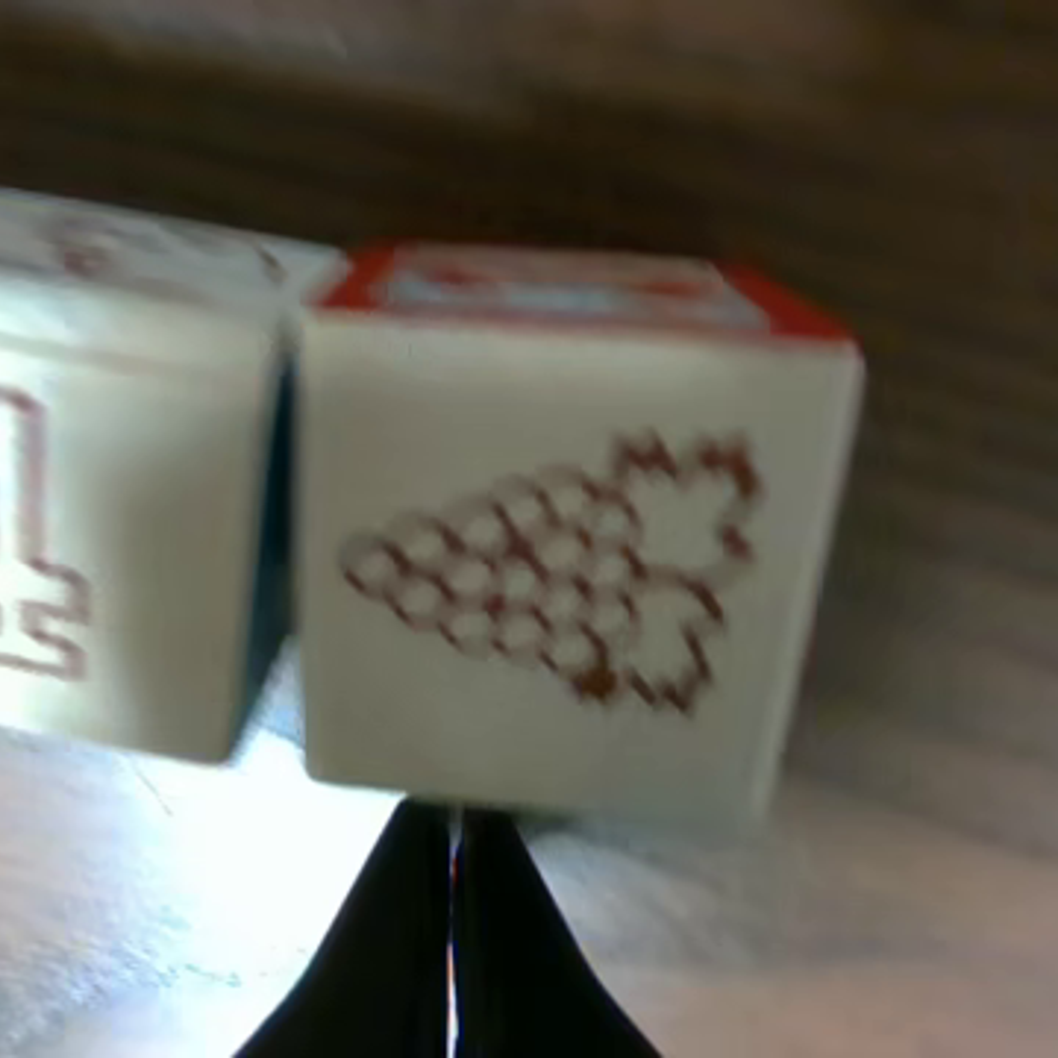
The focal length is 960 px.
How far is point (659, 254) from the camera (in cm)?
7.5
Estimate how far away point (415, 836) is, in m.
0.082
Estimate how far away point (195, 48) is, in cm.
7.2
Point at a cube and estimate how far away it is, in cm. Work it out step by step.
Position in the image: (580, 409)
Edge pixels: (298, 508), (822, 551)
Apparent size = sqrt((822 - 298)^2 + (551 - 508)^2) = 526 px
Real size: about 2.9 cm
Depth = focal length * real size / apparent size = 960 * 2.9 / 526 = 5.3 cm
